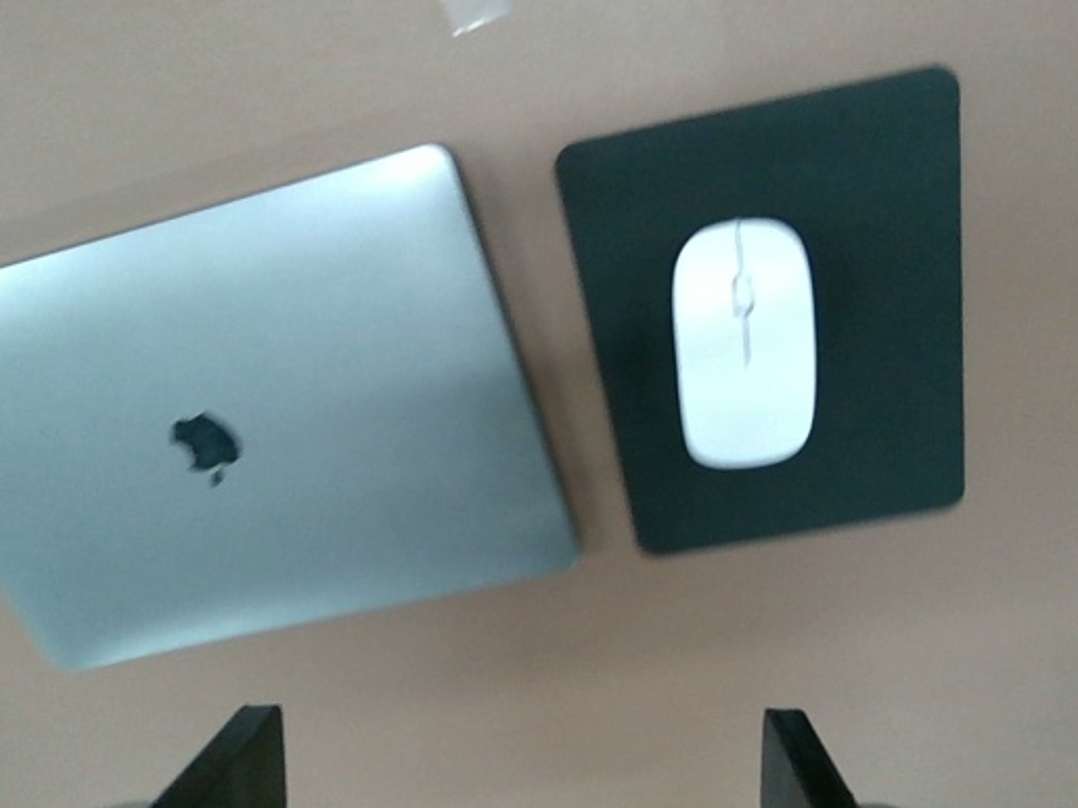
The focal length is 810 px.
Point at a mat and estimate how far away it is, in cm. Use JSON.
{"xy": [842, 162], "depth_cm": 33.0}
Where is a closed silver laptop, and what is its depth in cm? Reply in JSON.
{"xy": [235, 415], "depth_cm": 37.2}
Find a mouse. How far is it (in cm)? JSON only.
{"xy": [742, 342], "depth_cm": 34.9}
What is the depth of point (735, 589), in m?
0.423
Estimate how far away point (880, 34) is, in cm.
31.0
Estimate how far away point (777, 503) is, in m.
0.400
